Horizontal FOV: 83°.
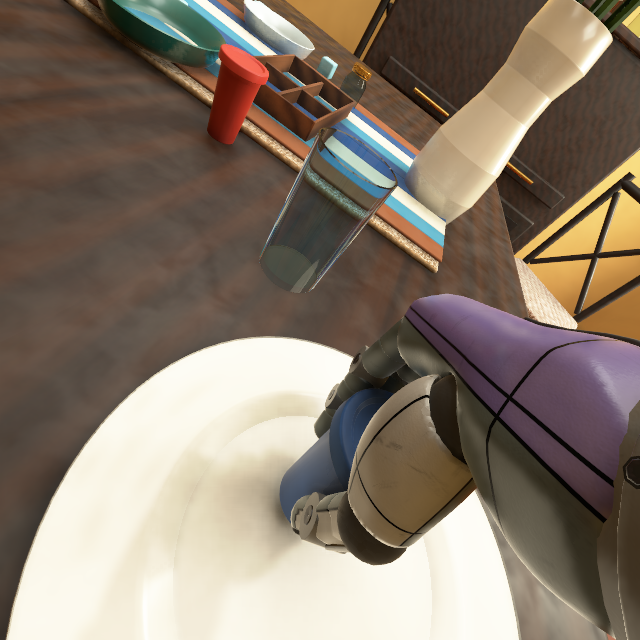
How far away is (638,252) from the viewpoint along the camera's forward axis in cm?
152.0

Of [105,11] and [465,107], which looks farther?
[465,107]

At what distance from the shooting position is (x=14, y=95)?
11.53 inches

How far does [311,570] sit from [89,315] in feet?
0.62

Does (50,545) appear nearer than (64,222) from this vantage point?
Yes

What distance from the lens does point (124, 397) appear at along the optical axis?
19.5cm

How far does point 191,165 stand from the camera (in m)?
0.36

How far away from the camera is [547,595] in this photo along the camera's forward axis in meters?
0.26

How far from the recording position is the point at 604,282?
2539mm

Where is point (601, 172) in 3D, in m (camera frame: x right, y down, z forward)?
(1.302, -0.682, 1.652)

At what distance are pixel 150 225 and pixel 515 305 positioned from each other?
1.770 feet

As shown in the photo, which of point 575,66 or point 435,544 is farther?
point 575,66

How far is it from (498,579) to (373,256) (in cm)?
32.3

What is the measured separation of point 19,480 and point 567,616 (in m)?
0.35

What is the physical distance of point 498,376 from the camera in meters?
0.07

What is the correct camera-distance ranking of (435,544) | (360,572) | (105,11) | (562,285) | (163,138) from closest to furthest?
(360,572) < (435,544) < (163,138) < (105,11) < (562,285)

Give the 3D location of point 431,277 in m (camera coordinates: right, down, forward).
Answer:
(0.150, -0.057, 0.482)

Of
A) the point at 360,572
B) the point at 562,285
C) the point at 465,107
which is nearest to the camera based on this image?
the point at 360,572

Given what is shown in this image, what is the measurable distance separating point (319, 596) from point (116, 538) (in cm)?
10.3

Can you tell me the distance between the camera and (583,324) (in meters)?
2.76

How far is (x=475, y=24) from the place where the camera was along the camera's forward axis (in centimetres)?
149.2

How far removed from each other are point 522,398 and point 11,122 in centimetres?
38.2

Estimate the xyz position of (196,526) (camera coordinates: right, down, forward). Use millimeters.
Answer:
(-59, 99, 172)
